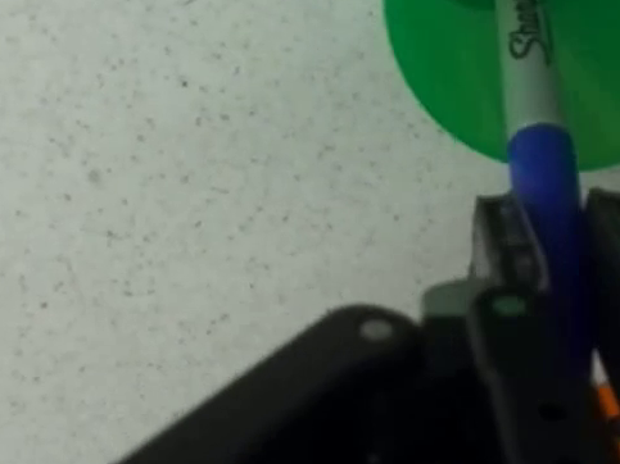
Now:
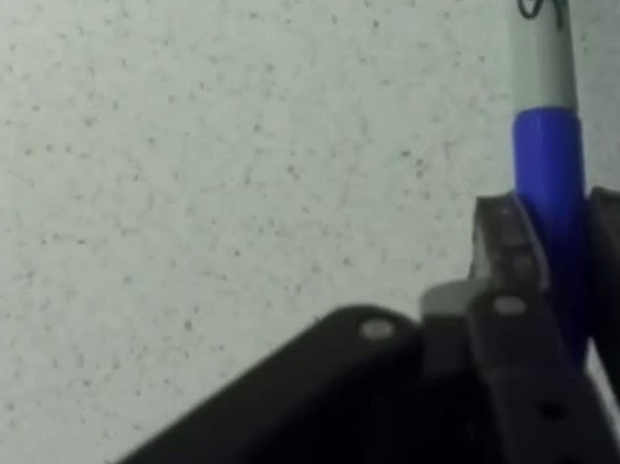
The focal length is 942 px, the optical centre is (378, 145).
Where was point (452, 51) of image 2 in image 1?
out of view
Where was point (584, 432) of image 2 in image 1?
on the gripper
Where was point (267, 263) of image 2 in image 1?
out of view
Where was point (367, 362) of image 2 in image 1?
on the gripper
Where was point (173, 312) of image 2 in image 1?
out of view
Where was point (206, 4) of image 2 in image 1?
out of view
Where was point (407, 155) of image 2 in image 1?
out of view
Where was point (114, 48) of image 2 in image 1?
out of view
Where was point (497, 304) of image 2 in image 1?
on the gripper
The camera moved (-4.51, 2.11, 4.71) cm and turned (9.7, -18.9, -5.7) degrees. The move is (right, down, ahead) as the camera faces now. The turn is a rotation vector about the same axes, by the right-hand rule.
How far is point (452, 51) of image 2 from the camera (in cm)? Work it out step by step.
Same point in image 1: out of view, so can't triangulate
Depth ~ 22.1 cm
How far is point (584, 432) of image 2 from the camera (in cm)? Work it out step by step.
Same point in image 1: it moves with the camera, so can't triangulate
Depth ~ 9.4 cm
